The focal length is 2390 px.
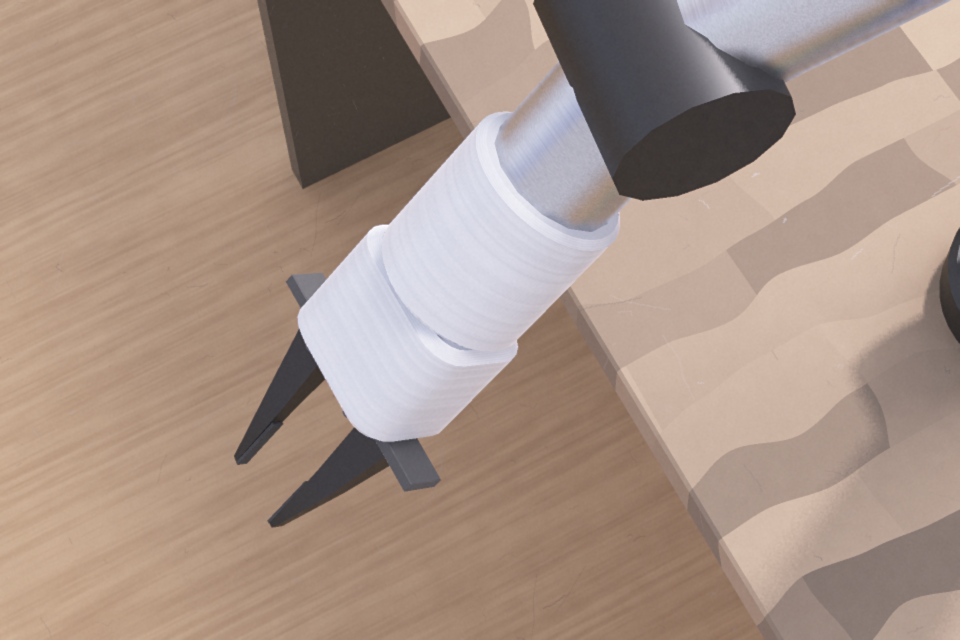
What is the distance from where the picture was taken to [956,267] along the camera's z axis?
1.21 meters

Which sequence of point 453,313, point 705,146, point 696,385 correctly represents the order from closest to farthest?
point 705,146, point 453,313, point 696,385

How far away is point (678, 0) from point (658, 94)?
3.8 centimetres

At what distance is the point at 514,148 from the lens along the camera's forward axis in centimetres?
91.6

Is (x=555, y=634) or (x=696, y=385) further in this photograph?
(x=555, y=634)

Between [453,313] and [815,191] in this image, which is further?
[815,191]

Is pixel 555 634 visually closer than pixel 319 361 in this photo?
No

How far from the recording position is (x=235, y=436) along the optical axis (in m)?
1.86

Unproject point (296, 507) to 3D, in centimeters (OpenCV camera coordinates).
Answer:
(-8.0, 8.2, 104.4)

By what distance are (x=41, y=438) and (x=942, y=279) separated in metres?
0.87

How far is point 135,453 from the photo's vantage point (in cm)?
185.5

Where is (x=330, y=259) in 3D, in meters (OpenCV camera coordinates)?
(-0.120, -0.049, 1.916)

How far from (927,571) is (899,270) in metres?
0.16

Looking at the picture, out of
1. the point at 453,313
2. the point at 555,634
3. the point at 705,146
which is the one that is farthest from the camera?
the point at 555,634

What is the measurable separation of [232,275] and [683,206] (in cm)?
72.1

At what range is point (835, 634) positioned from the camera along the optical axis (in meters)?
1.17

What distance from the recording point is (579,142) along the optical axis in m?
0.90

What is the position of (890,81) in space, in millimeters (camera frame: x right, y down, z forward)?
(221, -129, 1286)

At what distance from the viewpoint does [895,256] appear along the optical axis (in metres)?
1.25

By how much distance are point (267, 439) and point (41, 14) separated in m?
1.03

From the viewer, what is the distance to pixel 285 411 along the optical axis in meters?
1.05

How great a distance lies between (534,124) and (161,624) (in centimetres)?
97.9

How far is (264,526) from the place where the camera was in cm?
183.0
